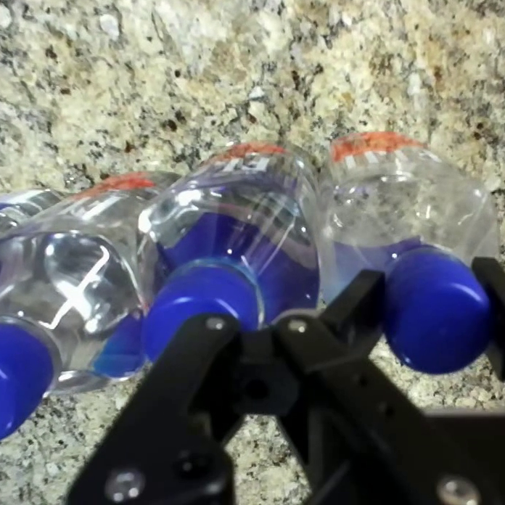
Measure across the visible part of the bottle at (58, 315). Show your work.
Actual span ≈ 6.2 cm
Opposite edges: (16, 230), (94, 389)
Span in the image = √((94 - 16)² + (389 - 230)²) = 177 px
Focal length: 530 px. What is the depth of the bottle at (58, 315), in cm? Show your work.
Distance = focal length · actual span / span in the image = 530 · 6.2 / 177 = 18.6 cm
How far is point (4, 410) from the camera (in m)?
0.146
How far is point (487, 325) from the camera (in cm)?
14.1
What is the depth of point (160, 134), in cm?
30.1
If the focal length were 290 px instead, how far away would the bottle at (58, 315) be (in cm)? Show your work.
Distance = focal length · actual span / span in the image = 290 · 6.2 / 177 = 10.2 cm
